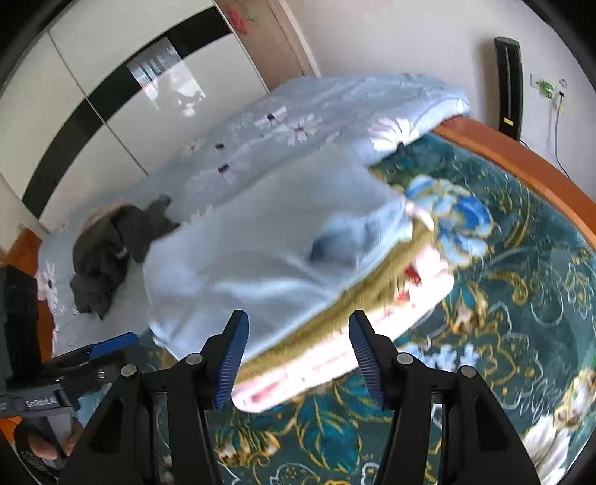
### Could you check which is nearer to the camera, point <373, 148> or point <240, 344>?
point <240, 344>

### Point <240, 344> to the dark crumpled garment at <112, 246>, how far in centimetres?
61.0 centimeters

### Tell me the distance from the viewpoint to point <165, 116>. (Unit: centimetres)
106.4 centimeters

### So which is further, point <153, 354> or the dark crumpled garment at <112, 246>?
the dark crumpled garment at <112, 246>

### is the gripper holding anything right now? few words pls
No, the jaws are open and empty.

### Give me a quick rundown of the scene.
It's a bedroom viewed past a black two-finger gripper, with a bed covered in a dark teal floral fabric. Folded cloths are stacked on the bed next to other loose fabric. Behind it are a glossy white wardrobe with a black band and a pale wall with a socket.

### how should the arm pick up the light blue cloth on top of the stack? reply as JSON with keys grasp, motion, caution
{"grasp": "pinch a folded edge of the top layer only", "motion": "lift slowly straight up before moving sideways", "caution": "don't catch the layers underneath or topple the stack"}

